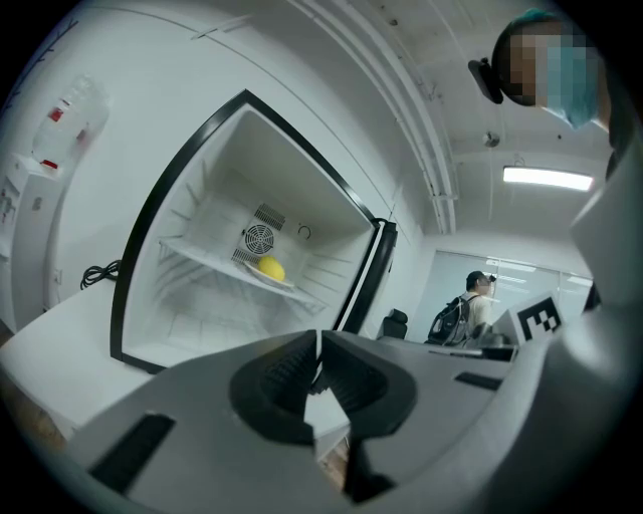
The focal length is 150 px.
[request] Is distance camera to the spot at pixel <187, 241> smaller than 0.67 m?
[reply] yes
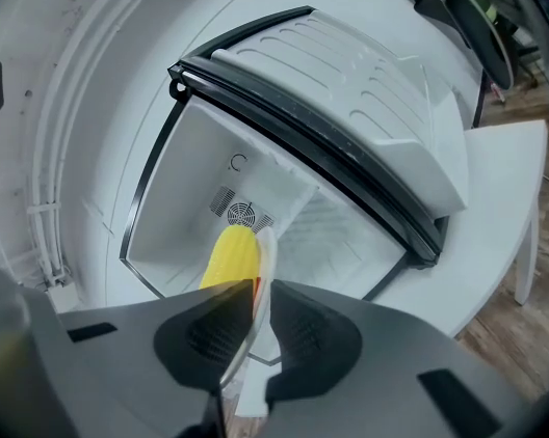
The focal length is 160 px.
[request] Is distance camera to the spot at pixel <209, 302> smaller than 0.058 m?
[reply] no
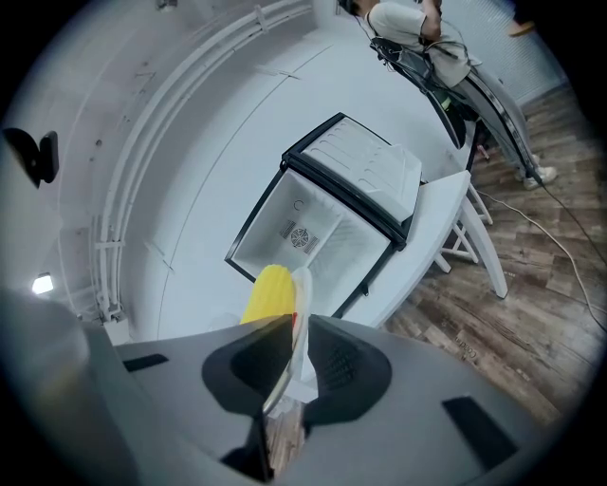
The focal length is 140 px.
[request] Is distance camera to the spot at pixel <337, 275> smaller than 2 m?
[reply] yes
